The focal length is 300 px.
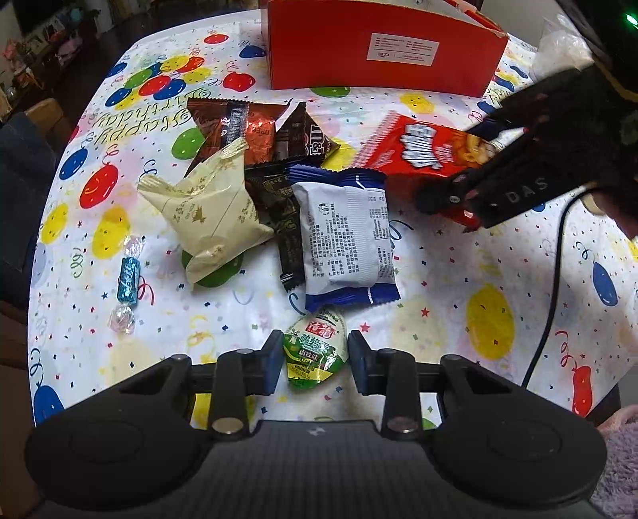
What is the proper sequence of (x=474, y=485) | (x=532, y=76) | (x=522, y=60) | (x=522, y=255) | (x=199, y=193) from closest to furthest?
(x=474, y=485) < (x=199, y=193) < (x=522, y=255) < (x=532, y=76) < (x=522, y=60)

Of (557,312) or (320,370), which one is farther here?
(557,312)

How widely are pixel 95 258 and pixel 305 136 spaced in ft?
0.60

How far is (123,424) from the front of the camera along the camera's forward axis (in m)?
0.05

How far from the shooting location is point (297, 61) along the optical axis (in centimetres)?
24.9

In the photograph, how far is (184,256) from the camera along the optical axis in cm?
18.9

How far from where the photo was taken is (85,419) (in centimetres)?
4.9

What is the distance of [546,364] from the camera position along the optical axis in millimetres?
164

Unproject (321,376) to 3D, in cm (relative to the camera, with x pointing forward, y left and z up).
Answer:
(14.3, -0.3, -5.6)

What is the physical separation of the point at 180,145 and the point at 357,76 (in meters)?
0.20

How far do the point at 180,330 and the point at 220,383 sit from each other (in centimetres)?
10.5

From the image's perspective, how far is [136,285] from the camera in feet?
0.57

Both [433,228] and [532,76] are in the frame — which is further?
[532,76]

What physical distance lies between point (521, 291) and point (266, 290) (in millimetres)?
189

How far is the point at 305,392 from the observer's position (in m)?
0.16

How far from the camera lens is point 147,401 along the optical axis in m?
0.06

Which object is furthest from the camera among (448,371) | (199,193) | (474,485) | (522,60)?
(522,60)

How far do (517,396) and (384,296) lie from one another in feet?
0.40

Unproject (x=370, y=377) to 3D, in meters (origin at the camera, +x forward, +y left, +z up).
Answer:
(0.103, -0.020, -0.041)

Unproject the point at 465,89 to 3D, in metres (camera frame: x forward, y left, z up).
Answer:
(0.298, -0.193, 0.226)

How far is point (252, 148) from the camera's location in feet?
0.59

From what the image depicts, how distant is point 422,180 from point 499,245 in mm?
92

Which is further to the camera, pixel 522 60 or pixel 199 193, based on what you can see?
pixel 522 60
